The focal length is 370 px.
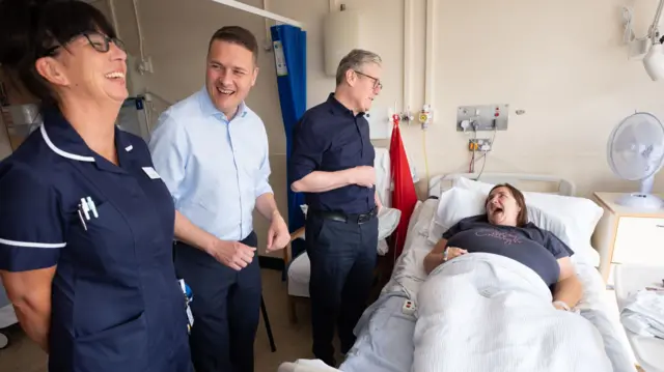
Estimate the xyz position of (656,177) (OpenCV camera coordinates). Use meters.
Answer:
(1.96, -0.05, 2.22)

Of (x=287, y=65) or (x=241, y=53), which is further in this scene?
(x=287, y=65)

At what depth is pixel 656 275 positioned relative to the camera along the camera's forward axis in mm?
1724

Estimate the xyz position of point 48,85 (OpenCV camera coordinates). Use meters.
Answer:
(-0.58, -0.21, 0.75)

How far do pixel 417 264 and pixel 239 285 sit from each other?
0.98 meters

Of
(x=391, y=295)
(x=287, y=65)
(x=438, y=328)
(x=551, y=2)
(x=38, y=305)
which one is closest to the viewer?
(x=38, y=305)

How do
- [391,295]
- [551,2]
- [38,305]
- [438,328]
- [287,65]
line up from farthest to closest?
[287,65] → [551,2] → [391,295] → [438,328] → [38,305]

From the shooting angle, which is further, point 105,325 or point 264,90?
point 264,90

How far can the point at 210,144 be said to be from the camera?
4.08 feet

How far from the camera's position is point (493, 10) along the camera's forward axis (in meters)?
2.29

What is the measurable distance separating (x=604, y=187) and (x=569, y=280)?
1036mm

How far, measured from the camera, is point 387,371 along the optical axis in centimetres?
121

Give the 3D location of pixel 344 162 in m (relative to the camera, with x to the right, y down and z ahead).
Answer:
(0.06, -0.11, 1.71)

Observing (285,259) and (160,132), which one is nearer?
(160,132)

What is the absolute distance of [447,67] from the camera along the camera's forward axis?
2461 mm

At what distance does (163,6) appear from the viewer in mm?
3133

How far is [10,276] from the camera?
2.45ft

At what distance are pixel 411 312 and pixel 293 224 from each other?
5.23 feet

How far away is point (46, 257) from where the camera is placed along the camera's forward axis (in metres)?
0.75

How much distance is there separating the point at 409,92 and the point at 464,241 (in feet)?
4.00

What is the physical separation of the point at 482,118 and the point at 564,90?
488 millimetres

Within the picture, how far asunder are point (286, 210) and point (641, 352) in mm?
2429

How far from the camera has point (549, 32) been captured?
87.4 inches
